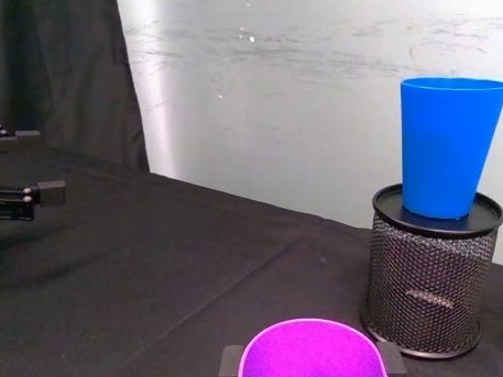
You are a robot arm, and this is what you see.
Measured from the camera, the blue cup is 0.24 metres away.
Lengthwise, the blue cup comes in at around 0.09 metres.
To grasp the blue cup, the gripper must open about 0.05 metres.
